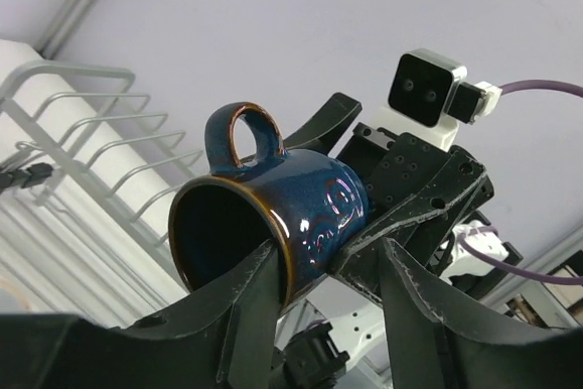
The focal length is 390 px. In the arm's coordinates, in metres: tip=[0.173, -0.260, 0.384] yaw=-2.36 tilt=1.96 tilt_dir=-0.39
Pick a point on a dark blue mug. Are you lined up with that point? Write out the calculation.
Dark blue mug: at (298, 198)
Going straight down, the gripper lands at: (319, 259)
Error right in the image ≈ -0.021 m
Error up in the image ≈ 0.007 m
Image right, in the arm's axes = (cos(yaw), sin(yaw)) = (cos(-2.36), sin(-2.36)) = (-0.710, -0.704)
Image up, in the arm's axes = (-sin(yaw), cos(yaw)) = (0.704, -0.710)
Move = error right × image right + error up × image up = -0.021 × (-0.710, -0.704) + 0.007 × (0.704, -0.710) = (0.020, 0.010) m
Goal = tip + move = (0.173, -0.260) + (0.020, 0.010) = (0.193, -0.250) m
Distance to move = √(0.020² + 0.010²) = 0.022 m
Lined up (within 0.02 m)? 0.022 ≥ 0.02, so no
